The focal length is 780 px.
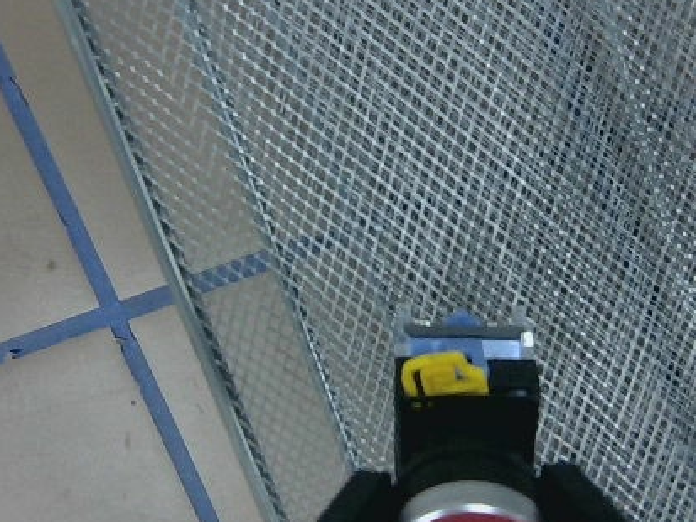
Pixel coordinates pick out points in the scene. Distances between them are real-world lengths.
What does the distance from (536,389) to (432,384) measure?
2.3 cm

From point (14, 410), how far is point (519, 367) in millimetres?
313

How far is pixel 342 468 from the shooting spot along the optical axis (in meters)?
0.367

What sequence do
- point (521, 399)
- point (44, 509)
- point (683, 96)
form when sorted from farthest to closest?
point (44, 509) > point (683, 96) > point (521, 399)

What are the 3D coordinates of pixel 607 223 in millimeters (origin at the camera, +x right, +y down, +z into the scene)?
(99, -14, 290)

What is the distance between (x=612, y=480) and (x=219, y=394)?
175 mm

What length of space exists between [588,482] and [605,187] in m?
0.167

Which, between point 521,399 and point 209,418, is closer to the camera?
point 521,399

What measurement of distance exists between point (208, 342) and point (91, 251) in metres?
0.184

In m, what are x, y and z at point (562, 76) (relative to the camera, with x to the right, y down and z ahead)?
(0.079, -0.068, 0.279)

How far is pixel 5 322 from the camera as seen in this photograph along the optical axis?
397mm

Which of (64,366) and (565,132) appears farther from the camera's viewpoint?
(64,366)

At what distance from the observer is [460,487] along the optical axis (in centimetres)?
14.6

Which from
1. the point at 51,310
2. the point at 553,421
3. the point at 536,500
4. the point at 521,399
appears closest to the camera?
the point at 536,500

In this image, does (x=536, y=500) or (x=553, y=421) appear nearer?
(x=536, y=500)

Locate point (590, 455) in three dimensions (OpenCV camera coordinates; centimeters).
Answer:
(9.6, 7.7, 30.7)

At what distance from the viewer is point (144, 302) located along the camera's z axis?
0.382 m

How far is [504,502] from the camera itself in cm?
14.0

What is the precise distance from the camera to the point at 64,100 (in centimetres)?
36.2

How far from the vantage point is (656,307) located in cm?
29.4

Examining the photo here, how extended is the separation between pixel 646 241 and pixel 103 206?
0.796ft

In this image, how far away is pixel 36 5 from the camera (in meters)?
0.353

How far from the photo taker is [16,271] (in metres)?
0.389
